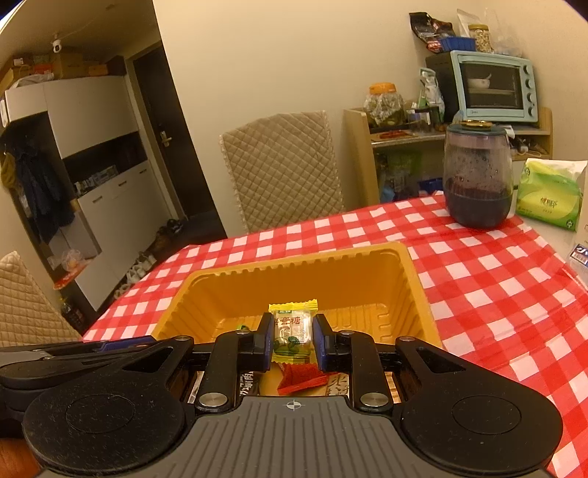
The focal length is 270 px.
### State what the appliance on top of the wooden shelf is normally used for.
It is normally used for baking, toasting or heating food.

### Can you tell how far the small blue oven seen at (494, 86) is from the camera? (Unit: meters)
approximately 0.738 m

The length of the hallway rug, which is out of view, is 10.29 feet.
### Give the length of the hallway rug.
10.29 feet

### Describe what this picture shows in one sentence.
A black gripper holds a small packet over a yellow bin on a table with a red and white checked cloth, in a room with chairs, shelves and cabinets.

